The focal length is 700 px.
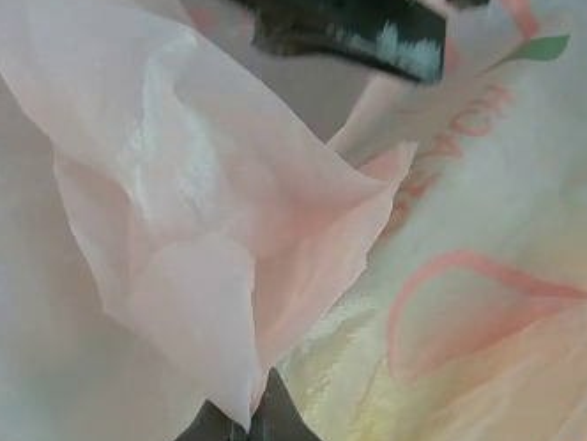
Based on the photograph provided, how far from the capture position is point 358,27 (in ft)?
0.626

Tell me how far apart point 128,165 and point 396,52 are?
0.099 m

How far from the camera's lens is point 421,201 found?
23.3 centimetres

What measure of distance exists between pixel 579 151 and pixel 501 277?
0.061m

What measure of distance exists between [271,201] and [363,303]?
0.087 m

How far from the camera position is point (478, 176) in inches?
9.46

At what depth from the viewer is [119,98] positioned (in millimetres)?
139

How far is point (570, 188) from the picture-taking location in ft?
0.795

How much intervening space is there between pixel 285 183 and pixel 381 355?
0.091 metres

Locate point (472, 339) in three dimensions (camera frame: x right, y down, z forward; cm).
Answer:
(5.5, 3.7, 21.4)

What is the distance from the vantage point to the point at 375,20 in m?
0.196

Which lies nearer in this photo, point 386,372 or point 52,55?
point 52,55

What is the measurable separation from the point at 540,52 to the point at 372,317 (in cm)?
12.9

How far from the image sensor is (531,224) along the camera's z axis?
9.21 inches

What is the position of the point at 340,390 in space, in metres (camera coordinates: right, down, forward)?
(0.014, 0.053, 0.213)

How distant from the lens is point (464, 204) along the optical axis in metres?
0.233

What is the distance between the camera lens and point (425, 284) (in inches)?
8.69

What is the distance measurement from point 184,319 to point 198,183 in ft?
0.101

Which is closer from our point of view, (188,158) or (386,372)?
(188,158)

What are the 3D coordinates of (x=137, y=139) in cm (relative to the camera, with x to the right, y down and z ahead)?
(-3.1, -1.6, 13.7)
